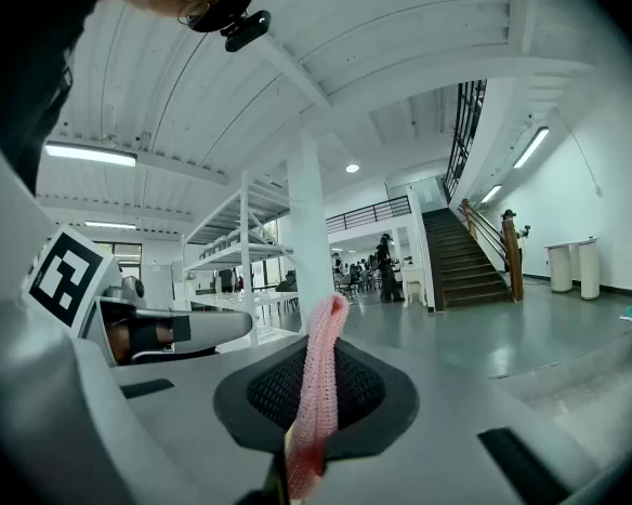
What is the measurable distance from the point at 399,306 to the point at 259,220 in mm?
3045

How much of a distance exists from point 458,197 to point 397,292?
128.97 inches

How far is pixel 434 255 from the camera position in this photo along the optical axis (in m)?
2.406

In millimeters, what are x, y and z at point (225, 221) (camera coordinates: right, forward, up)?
(-1009, 1691, 350)

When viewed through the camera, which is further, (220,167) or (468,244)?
(468,244)

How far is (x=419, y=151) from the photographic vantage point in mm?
4594

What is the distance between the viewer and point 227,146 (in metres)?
1.822

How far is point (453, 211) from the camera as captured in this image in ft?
14.014

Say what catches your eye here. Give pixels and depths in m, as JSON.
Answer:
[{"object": "cloth", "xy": [319, 379], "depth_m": 0.082}]

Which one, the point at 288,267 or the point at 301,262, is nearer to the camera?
the point at 301,262

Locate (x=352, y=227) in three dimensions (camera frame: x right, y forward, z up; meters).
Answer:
(1.520, 6.725, 1.052)

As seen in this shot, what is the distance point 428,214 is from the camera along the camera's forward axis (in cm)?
481.6

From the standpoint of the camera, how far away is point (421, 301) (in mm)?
2966

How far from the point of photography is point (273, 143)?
1.776m

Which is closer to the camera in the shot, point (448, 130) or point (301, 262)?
point (301, 262)

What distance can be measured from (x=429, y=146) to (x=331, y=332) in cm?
682.9

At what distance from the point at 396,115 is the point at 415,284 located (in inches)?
181.52

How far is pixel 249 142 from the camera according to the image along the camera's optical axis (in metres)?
1.840
